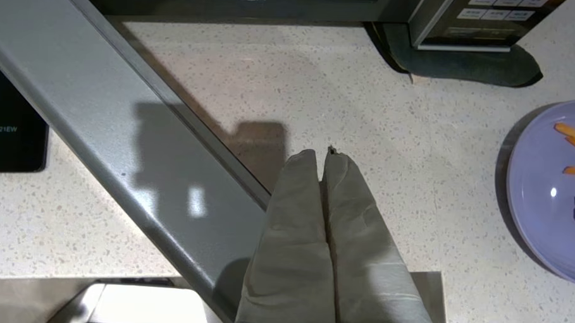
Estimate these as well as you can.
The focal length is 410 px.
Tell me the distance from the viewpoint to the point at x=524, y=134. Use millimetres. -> About 407 mm.
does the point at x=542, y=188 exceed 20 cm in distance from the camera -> Yes.
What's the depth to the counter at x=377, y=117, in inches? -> About 16.5 in.
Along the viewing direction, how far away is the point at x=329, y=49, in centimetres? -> About 43.6 cm.
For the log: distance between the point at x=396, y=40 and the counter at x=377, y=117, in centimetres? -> About 8.2 cm.
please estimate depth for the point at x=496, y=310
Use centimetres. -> About 39.0 cm.
